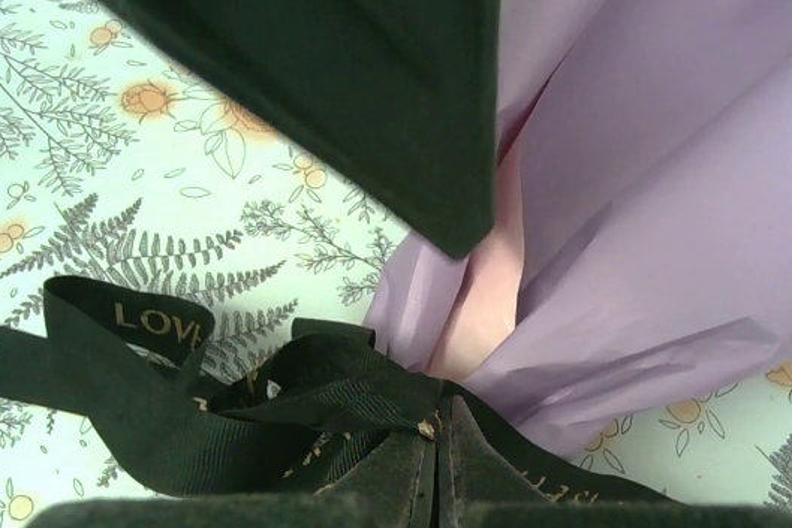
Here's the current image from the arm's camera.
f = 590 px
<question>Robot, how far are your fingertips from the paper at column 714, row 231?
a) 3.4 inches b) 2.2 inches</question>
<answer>a</answer>
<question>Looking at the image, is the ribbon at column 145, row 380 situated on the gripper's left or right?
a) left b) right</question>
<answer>a</answer>
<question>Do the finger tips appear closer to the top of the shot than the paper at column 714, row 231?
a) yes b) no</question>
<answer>b</answer>
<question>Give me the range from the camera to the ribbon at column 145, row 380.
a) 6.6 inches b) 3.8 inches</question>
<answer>a</answer>
